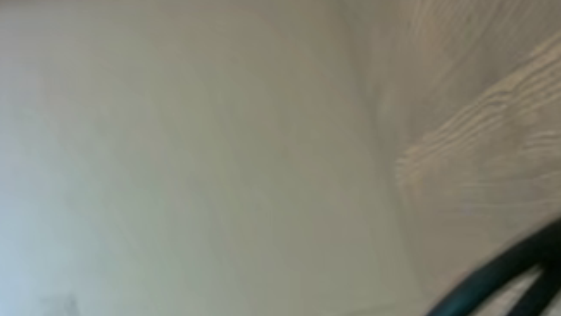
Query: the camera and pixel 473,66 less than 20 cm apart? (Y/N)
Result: N
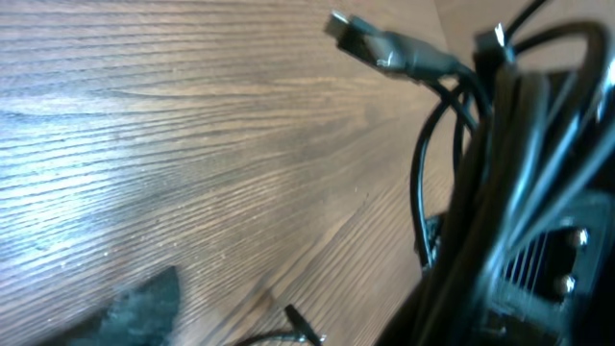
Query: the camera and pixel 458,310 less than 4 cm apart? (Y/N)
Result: N
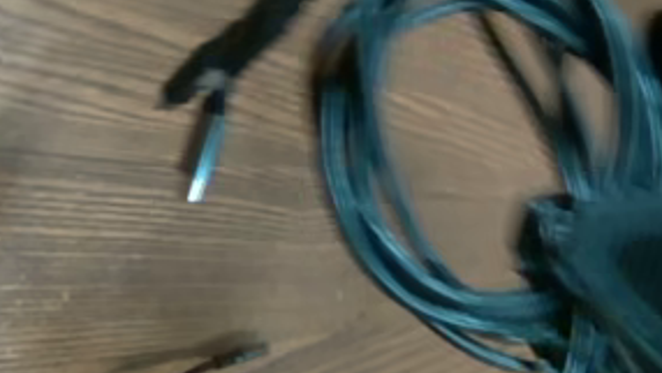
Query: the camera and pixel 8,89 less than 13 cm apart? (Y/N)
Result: N
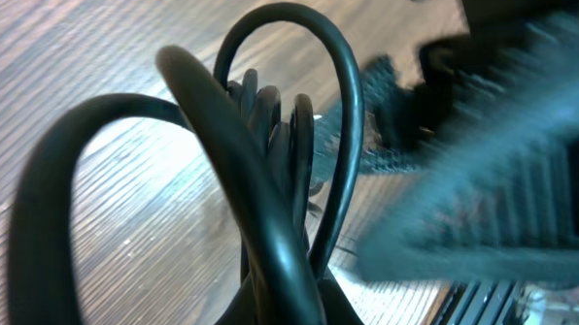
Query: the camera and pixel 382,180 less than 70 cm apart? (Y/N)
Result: Y
